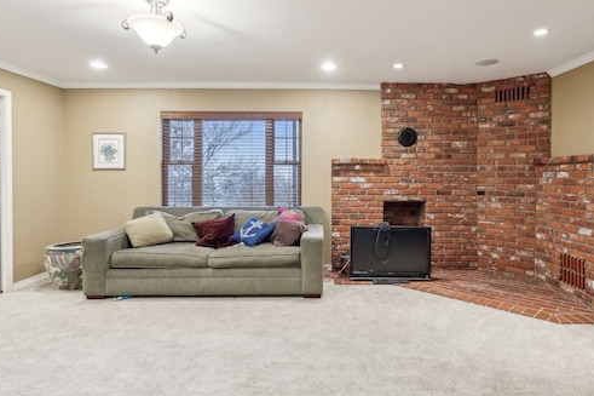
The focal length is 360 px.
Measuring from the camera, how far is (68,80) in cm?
483

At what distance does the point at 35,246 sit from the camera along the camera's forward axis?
15.1 ft

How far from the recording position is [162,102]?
4.88 m

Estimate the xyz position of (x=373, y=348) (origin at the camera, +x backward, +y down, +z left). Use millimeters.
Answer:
(-2538, 1072, -554)

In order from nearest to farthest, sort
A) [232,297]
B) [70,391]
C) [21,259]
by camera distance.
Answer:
1. [70,391]
2. [232,297]
3. [21,259]

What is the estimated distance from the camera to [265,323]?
3051 millimetres

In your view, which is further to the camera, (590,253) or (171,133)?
(171,133)

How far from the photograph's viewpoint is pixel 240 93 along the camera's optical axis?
4.81 meters

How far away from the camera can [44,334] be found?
2.99m

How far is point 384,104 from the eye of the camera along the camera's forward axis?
461cm

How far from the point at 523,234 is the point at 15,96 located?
20.1 ft

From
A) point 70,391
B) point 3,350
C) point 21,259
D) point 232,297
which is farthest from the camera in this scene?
point 21,259

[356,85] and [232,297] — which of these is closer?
[232,297]

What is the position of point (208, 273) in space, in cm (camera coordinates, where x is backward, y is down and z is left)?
(-372, 75, 87)

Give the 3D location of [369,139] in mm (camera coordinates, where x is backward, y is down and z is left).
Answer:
(-4715, -783, -990)

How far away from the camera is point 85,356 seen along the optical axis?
2.59m

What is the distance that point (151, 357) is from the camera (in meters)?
2.54

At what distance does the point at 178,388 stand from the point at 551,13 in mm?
3602

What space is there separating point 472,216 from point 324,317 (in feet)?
8.62

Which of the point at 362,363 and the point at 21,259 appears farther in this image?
the point at 21,259

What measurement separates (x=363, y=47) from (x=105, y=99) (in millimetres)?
3511

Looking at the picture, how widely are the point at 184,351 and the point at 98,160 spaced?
3359mm

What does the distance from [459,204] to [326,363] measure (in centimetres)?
311
